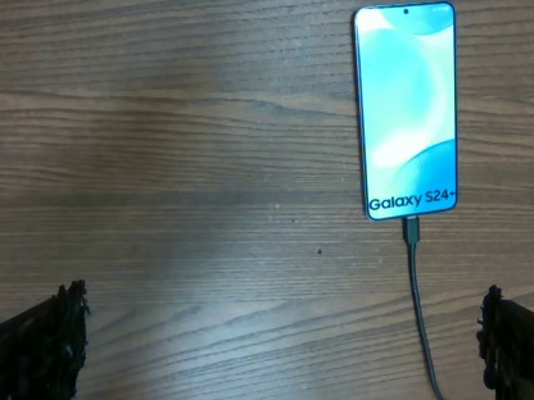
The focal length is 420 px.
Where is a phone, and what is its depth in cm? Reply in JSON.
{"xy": [404, 32], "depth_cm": 29.6}
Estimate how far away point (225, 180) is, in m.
0.307
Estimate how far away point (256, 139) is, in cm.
30.5
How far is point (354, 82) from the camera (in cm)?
30.7
